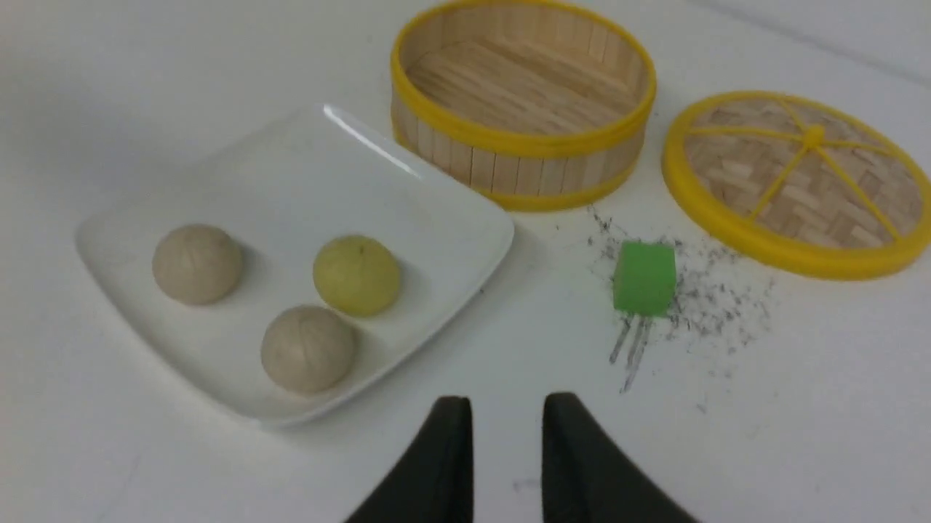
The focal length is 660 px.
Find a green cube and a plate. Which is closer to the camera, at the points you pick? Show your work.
Green cube: pixel (644, 271), depth ≈ 43.8 cm
Plate: pixel (315, 182), depth ≈ 52.1 cm
Comparison: 43.8 < 52.1
Closer: green cube
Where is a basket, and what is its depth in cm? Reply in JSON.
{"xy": [525, 77], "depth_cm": 60.2}
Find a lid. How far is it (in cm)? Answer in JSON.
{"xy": [796, 184], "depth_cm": 51.8}
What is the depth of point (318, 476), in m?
0.363
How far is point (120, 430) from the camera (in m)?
0.377
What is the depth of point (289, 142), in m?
0.552
